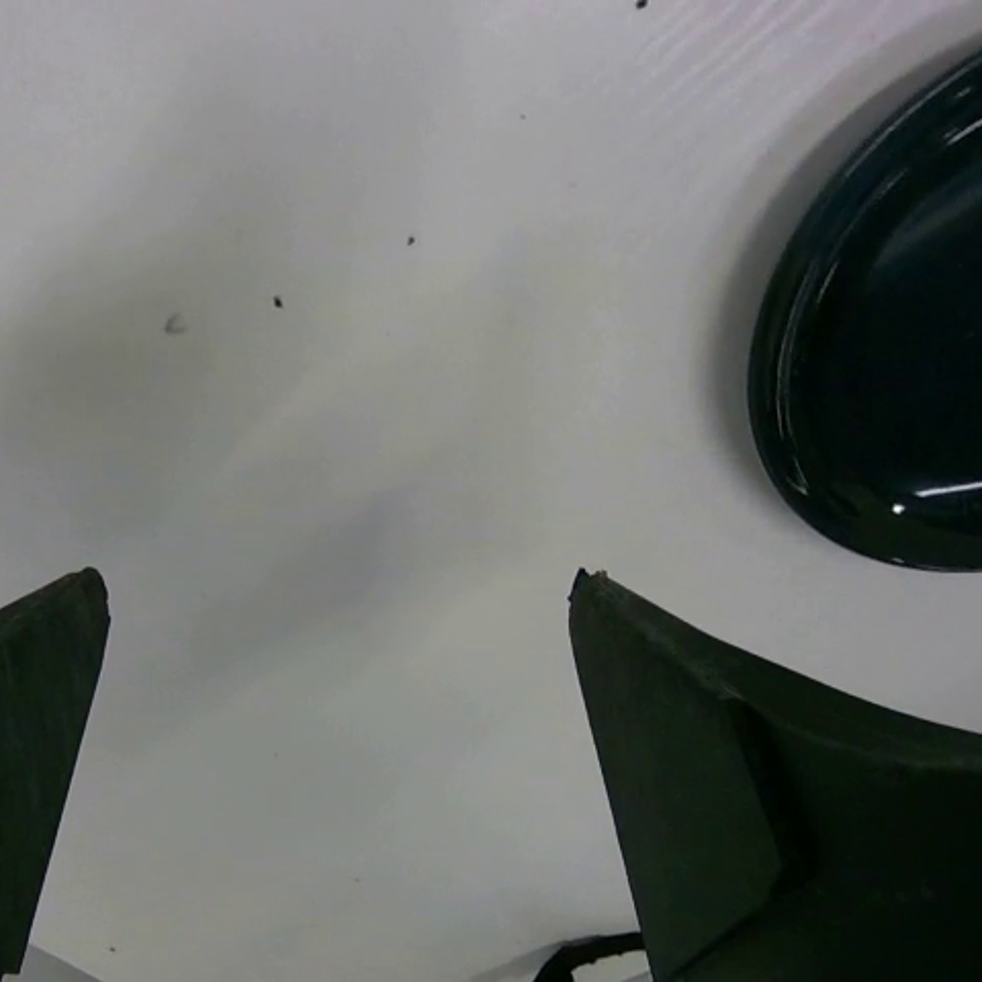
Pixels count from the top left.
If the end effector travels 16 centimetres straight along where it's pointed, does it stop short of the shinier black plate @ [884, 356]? Nope.
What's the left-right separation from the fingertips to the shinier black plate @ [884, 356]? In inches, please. 5.8 inches right, approximately.
